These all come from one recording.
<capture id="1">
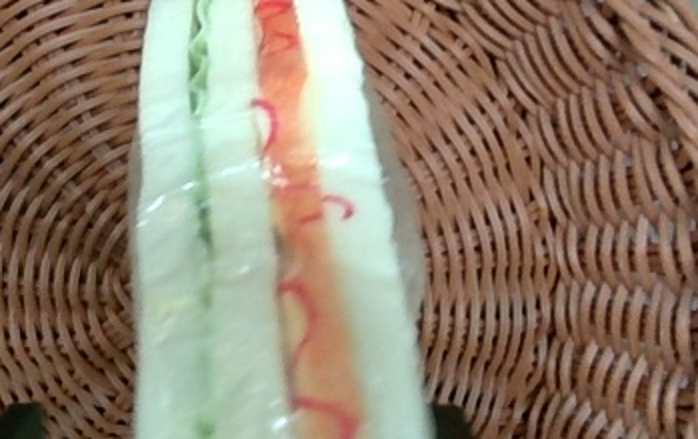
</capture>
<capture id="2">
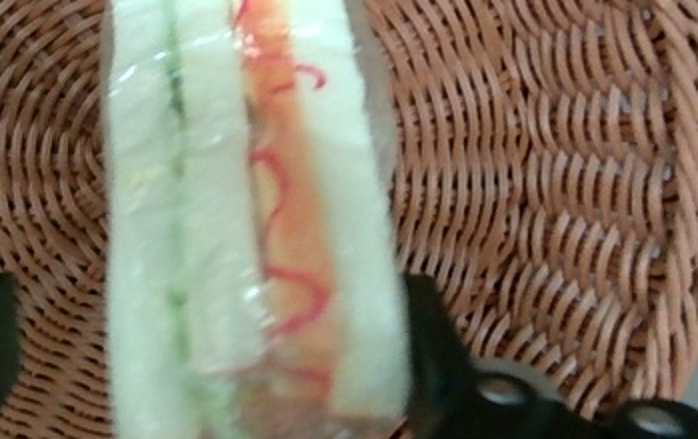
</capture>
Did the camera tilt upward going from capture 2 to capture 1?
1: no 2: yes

2

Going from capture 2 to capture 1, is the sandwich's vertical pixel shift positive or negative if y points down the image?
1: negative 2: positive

2

